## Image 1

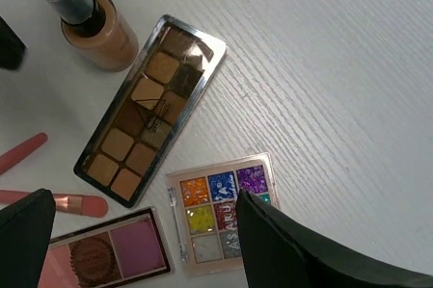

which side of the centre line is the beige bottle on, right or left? Left
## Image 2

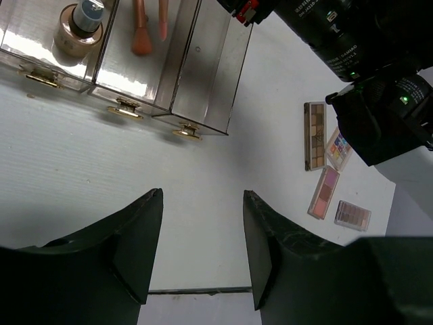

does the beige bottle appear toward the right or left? Left
